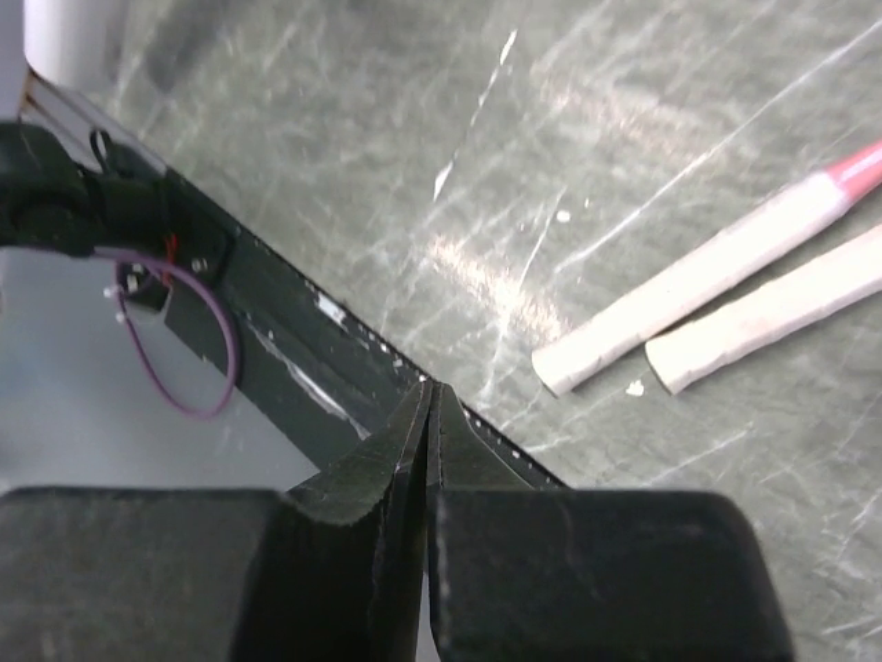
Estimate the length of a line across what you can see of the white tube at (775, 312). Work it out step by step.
Physical size ≈ 2.4 cm
Edges: (762, 287), (786, 334)
Size in pixels = √((786 − 762)² + (334 − 287)²) = 53 px
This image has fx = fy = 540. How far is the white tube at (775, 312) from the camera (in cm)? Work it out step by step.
Depth = focal length × physical size ÷ size in pixels = 540 × 2.4 ÷ 53 = 24.5 cm
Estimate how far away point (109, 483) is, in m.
0.573
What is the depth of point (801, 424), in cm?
26.3
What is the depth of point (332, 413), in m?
0.408
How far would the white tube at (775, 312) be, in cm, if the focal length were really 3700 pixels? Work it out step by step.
Depth = focal length × physical size ÷ size in pixels = 3700 × 2.4 ÷ 53 = 167.5 cm
